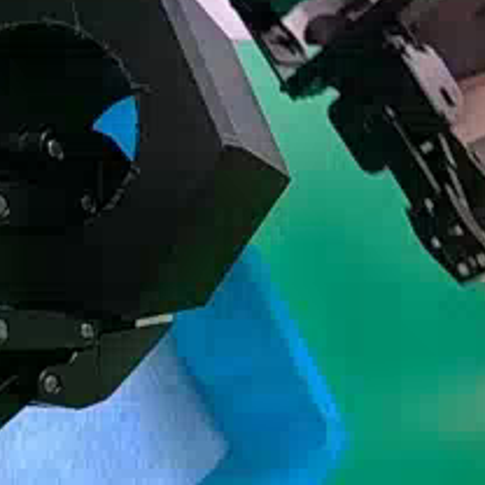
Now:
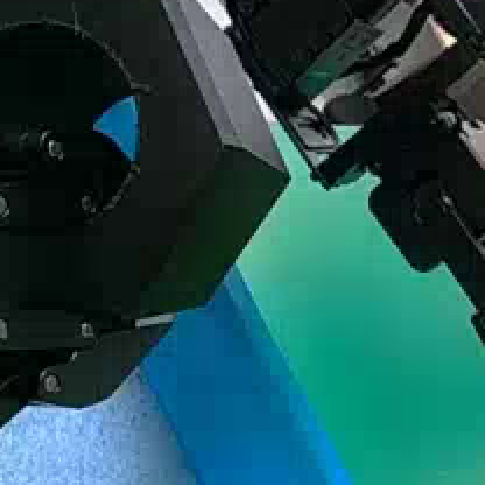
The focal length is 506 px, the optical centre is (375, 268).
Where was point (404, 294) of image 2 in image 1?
[371, 216]
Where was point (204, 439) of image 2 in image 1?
[182, 321]
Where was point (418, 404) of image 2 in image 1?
[378, 314]
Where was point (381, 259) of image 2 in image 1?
[350, 182]
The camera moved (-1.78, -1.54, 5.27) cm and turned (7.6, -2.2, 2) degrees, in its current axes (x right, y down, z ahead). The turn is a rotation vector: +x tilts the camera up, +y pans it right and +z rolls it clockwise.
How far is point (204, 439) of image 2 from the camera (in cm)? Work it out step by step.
In image 1: (182, 321)
Lens distortion: small
With the camera's turn undone = (182, 321) rotated by (-7.6, 2.2, -2) degrees = (203, 395)
Shift in y = 395 − 439 = -44 px
Pixels from centre = 395 − 268 = 127 px
Depth = (focal length × move down − pixels from centre × move ahead) / shift = (506 × (-1.54) − 127 × 5.27) / (-44) = (-779.24 − 669.29) / (-44) = -1448.53 / (-44) = 32.9 cm
